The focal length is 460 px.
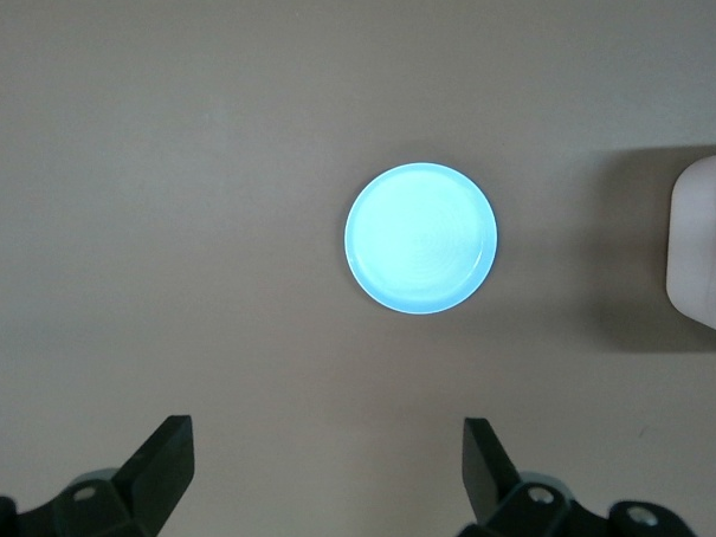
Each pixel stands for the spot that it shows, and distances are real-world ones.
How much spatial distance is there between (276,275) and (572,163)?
39.3 centimetres

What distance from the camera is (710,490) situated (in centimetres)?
61.0

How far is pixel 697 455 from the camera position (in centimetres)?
60.4

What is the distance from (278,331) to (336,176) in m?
0.215

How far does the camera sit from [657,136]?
1.802 feet

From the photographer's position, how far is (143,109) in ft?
1.869

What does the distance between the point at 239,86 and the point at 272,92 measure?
4.2 cm

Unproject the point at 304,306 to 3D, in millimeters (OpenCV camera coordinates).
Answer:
(-69, 50, 597)

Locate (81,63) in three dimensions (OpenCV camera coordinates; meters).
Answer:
(-0.345, -0.255, 0.565)

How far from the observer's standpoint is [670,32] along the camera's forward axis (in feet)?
1.747

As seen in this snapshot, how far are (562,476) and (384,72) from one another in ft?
1.892

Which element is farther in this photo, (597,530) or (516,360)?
(516,360)

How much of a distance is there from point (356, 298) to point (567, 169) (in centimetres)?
30.5

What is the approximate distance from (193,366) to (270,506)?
8.99 inches

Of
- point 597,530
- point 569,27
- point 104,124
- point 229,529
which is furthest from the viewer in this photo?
point 229,529

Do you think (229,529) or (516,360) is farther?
(229,529)

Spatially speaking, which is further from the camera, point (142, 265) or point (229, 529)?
point (229, 529)

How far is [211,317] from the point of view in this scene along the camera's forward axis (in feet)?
1.985

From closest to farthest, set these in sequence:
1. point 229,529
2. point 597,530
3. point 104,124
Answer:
point 597,530
point 104,124
point 229,529

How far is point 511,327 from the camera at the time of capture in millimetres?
590

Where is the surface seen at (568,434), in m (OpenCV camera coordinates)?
(0.281, 0.222, 0.607)

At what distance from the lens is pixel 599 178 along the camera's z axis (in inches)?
22.01

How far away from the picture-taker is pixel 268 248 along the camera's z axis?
1.931ft
